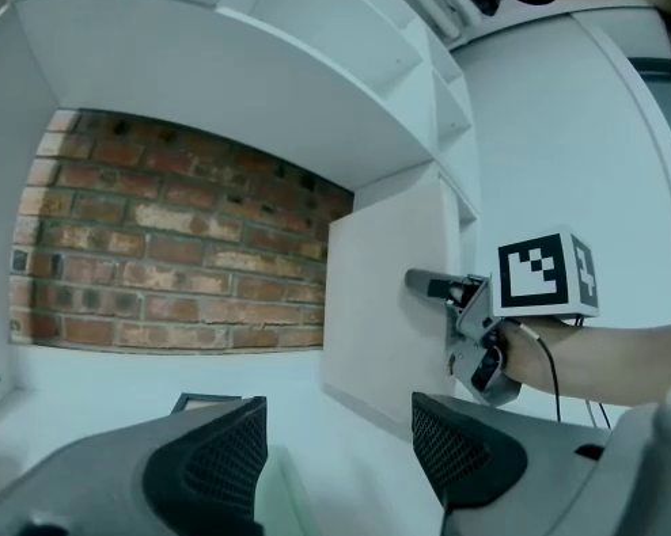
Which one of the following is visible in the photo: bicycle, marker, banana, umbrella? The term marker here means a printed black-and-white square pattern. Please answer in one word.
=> Marker
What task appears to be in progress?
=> Handling a white cabinet door or panel
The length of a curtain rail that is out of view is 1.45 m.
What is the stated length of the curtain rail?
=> The stated length of the curtain rail is 1.45 m.
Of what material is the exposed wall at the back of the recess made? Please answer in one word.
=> Brick
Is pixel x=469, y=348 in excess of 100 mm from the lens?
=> yes
